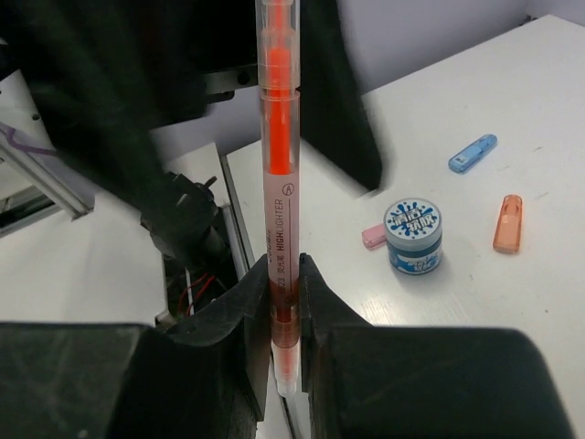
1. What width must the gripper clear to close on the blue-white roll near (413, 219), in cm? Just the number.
6.0
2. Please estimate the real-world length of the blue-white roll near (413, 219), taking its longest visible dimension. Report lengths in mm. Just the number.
88
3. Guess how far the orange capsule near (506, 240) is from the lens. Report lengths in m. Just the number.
0.412
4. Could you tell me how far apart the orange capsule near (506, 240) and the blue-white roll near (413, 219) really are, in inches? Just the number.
4.6
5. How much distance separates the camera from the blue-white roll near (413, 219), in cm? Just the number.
39.8
